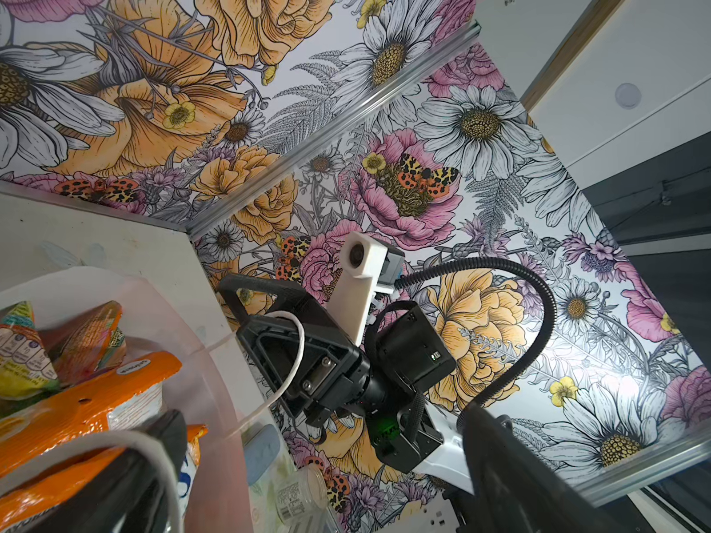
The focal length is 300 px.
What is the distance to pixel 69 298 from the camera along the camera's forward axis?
7.11 inches

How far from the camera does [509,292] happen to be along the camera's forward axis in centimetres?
80.3

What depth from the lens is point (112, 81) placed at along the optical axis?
15.48 inches

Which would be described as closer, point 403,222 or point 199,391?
point 199,391

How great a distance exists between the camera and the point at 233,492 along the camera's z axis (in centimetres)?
21.1

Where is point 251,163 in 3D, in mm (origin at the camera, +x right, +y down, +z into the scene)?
(-282, -258, 771)

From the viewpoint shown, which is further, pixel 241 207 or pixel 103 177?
pixel 241 207

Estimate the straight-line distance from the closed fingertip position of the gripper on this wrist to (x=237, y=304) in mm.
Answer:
165

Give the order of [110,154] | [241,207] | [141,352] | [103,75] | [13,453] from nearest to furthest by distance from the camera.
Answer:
[13,453], [141,352], [103,75], [110,154], [241,207]

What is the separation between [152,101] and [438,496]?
0.75m

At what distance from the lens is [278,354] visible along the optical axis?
0.688 ft

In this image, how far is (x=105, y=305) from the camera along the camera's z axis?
20.4cm

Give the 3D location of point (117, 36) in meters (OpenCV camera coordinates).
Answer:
(-0.312, -0.281, 0.353)

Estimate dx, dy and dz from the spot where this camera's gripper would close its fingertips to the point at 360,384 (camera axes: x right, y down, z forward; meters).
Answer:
(0.013, 0.051, 0.179)

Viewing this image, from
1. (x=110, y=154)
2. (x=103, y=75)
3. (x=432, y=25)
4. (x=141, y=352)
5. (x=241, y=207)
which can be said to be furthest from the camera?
(x=241, y=207)

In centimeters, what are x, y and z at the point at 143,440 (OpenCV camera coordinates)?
(-5.6, 4.3, 7.5)

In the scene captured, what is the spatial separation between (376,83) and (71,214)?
0.74 metres

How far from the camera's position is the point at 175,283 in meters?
0.66

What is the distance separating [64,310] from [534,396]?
3.000 ft

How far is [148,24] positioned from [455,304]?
2.617 ft

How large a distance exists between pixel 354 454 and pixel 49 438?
2.633ft

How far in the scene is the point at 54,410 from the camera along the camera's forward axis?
5.55 inches

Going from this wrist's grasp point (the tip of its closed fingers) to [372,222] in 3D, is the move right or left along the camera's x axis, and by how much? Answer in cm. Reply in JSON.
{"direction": "right", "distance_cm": 5.3}

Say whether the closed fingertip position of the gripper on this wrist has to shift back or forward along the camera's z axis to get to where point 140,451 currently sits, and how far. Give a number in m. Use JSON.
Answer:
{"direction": "back", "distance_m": 0.024}

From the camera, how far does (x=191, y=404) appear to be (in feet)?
0.76

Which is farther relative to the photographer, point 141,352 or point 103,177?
point 103,177

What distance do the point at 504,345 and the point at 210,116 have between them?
839mm
